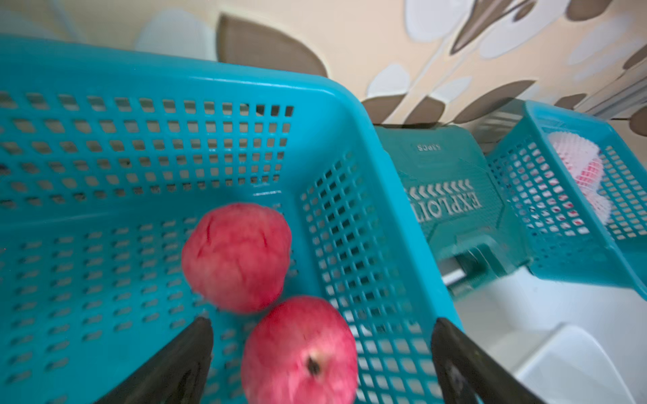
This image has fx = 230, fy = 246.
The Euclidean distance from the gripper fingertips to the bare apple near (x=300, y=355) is 3.9 cm.
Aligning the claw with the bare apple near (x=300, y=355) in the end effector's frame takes 1.2 cm left and 3.5 cm down.
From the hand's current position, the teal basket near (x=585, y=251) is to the right.
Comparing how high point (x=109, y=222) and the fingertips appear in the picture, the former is higher.
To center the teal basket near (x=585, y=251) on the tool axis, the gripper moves 32.2 cm right and 8.9 cm down.
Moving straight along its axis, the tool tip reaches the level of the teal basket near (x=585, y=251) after 15.8 cm.
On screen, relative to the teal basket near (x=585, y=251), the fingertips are lower.
